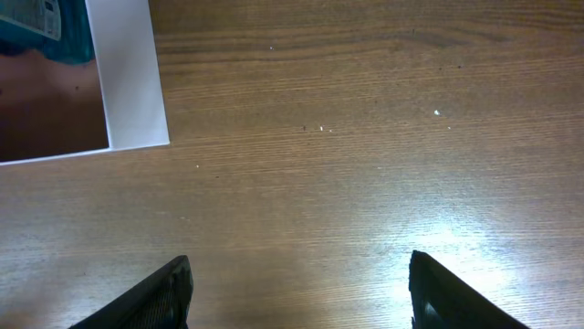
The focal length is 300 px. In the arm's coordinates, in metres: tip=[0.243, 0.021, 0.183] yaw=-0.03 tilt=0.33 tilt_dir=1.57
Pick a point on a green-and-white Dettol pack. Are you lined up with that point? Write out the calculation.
Green-and-white Dettol pack: pixel (43, 24)
Going straight down, the gripper lands at: (292, 180)
Offset right in the picture ≈ -0.189 m
Offset up in the picture ≈ 0.126 m
Picture right, in the arm's axes = (cos(yaw), sin(yaw)) = (cos(-0.03), sin(-0.03)) = (1.000, -0.030)
Picture up, in the arm's axes = (-sin(yaw), cos(yaw)) = (0.030, 1.000)
Move = offset right × picture right + offset up × picture up = -0.189 × (1.000, -0.030) + 0.126 × (0.030, 1.000) = (-0.185, 0.132) m
Target = tip + move = (0.243, 0.021) + (-0.185, 0.132) = (0.058, 0.153) m
Length of the move = √((-0.185)² + 0.132²) = 0.227 m
Lined up (within 0.02 m)? 0.227 ≥ 0.02, so no
